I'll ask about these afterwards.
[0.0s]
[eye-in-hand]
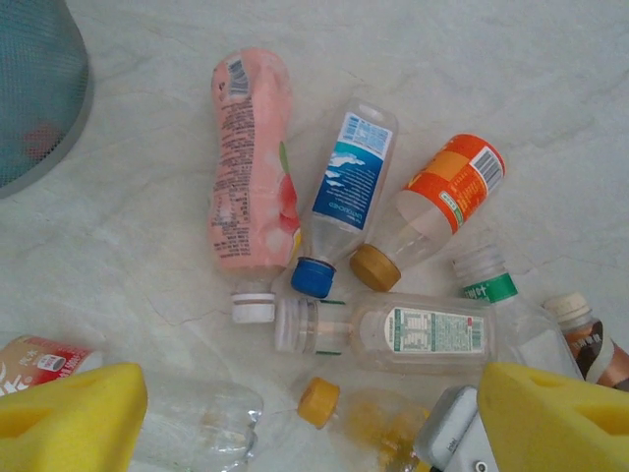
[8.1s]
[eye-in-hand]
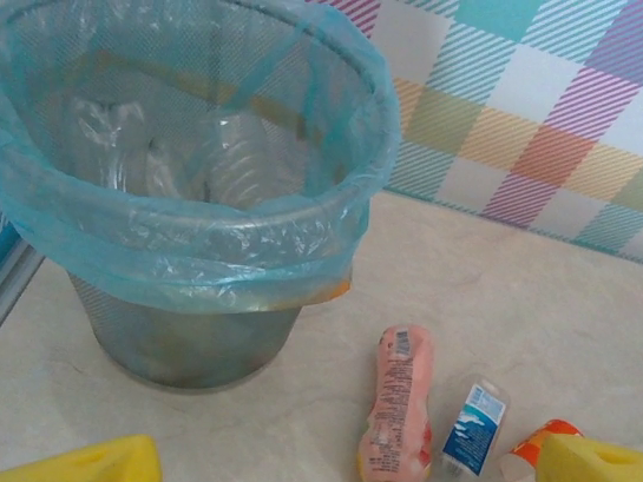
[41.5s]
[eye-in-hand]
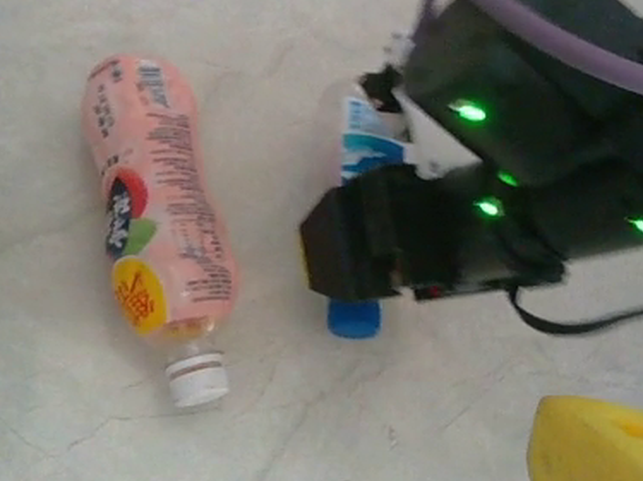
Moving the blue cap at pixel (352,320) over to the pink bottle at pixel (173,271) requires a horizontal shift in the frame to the left.
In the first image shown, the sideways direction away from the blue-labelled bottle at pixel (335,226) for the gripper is left.
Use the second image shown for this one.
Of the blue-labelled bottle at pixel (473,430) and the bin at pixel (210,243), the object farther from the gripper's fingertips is the blue-labelled bottle.
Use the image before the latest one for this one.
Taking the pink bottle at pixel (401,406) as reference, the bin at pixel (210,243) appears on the left side in the photo.
